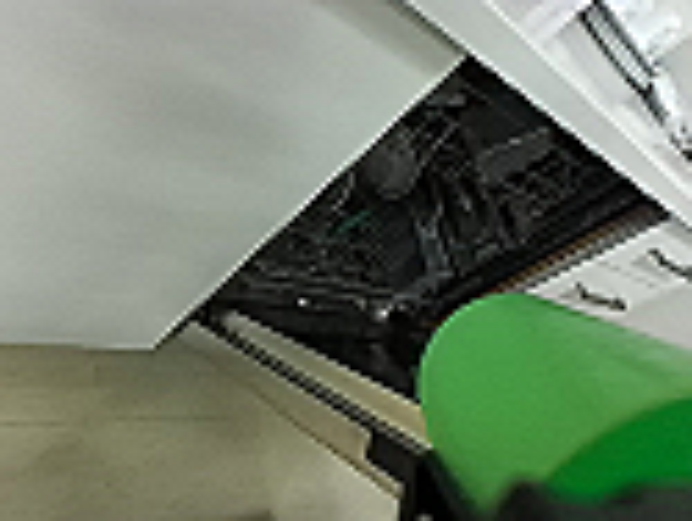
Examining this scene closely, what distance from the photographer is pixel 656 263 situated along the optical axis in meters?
1.08

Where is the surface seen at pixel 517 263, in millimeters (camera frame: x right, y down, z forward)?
(375, 6, 1086)

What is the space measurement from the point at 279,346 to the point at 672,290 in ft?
3.70

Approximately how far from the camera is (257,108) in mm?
479

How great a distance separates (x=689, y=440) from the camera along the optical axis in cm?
9.8

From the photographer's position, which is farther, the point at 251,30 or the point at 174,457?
the point at 174,457

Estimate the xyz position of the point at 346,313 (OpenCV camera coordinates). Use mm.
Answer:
(1, 118, 1125)

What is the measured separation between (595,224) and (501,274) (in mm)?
224

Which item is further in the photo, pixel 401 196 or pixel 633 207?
pixel 401 196

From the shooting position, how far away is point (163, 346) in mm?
1046

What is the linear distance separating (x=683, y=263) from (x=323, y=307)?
82.0cm

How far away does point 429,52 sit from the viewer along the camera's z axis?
461mm

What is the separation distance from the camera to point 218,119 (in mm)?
483

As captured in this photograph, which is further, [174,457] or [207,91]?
[174,457]

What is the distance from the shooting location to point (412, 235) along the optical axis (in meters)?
1.17

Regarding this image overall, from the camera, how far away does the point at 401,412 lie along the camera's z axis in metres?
0.49

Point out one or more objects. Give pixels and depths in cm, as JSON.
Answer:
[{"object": "lime green bowl", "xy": [589, 396], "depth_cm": 10.2}]

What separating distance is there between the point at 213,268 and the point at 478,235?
2.225ft
